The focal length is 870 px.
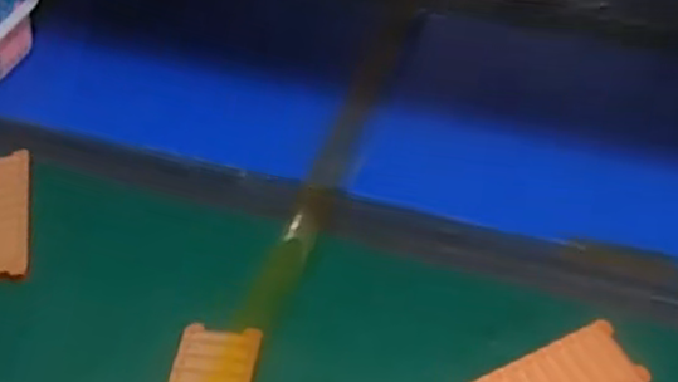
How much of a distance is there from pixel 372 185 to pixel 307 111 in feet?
0.97

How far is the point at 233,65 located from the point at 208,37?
0.185ft

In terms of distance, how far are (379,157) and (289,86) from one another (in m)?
0.29

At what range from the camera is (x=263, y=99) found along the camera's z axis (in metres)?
1.36

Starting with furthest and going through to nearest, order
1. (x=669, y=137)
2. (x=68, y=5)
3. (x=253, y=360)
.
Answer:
(x=68, y=5) > (x=669, y=137) > (x=253, y=360)

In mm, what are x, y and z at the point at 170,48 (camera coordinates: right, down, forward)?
(-249, -211, 1310)

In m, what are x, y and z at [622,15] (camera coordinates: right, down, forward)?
(0.378, -0.234, 1.143)

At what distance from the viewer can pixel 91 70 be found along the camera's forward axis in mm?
1276

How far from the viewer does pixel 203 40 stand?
131.9 centimetres

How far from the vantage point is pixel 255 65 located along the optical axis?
1.35 metres

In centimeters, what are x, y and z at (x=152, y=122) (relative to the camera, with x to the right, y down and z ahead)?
(-28.0, -10.3, 133.3)

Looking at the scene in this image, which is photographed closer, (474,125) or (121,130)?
(474,125)

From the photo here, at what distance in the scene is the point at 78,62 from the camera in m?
1.26

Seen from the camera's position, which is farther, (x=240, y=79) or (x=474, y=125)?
(x=240, y=79)

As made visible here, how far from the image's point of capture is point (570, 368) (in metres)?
0.78

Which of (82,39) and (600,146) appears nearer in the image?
(600,146)

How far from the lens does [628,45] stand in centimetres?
114.9

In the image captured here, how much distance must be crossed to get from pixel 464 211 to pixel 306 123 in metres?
0.36

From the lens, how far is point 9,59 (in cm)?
110.7

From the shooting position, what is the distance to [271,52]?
134.5cm

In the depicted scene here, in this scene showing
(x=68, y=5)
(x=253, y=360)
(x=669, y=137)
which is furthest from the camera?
(x=68, y=5)

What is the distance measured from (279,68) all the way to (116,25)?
0.25 metres

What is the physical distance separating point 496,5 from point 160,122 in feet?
1.74
